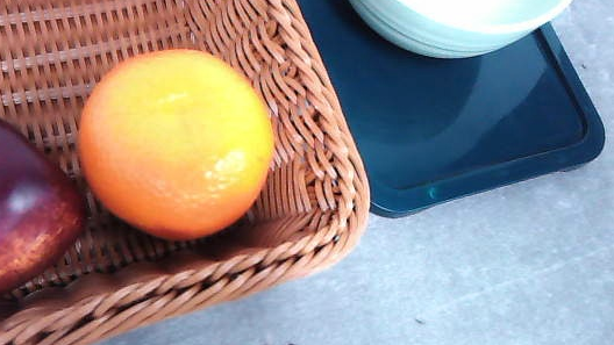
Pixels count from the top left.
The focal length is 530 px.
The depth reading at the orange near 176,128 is 19cm.
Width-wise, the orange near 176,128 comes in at 7cm.
